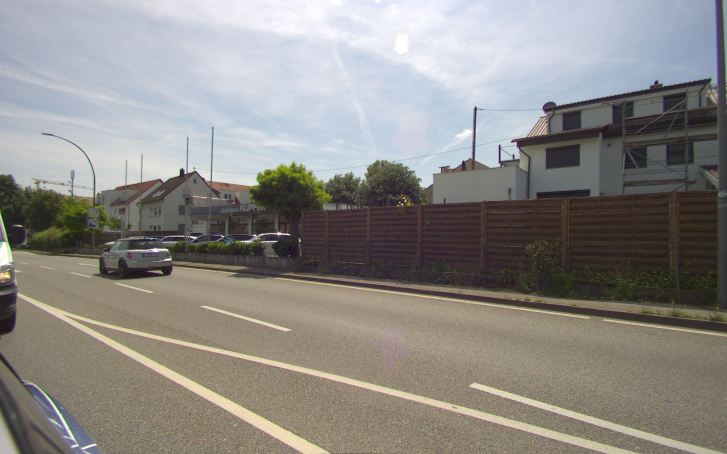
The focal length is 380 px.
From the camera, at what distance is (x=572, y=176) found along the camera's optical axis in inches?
824

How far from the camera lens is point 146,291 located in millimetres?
10060

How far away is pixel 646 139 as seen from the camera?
20.6 metres

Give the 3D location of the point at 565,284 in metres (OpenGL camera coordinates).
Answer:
(4.45, -1.22, -8.08)

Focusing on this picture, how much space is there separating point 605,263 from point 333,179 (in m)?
54.6

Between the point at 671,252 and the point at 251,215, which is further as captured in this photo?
the point at 251,215

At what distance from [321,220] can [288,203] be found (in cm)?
242

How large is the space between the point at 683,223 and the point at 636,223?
0.71 metres

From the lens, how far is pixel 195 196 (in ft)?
198

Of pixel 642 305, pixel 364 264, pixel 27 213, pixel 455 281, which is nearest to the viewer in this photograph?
pixel 642 305

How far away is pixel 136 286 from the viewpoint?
36.8 feet

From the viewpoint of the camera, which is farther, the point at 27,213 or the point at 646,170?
the point at 27,213

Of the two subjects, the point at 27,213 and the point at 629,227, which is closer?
the point at 629,227

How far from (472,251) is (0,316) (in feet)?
30.4

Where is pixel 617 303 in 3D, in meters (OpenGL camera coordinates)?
(4.76, -1.38, -6.92)

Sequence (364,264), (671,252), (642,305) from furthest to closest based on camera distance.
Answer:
(364,264), (671,252), (642,305)

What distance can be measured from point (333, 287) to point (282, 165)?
742 centimetres

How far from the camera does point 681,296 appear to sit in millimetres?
6927

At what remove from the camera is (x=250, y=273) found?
1402 centimetres

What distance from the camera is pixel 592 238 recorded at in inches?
317

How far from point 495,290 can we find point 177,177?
66273 millimetres

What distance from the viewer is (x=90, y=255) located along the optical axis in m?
31.5

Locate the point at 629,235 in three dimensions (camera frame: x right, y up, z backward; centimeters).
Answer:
(553, -19, -768)
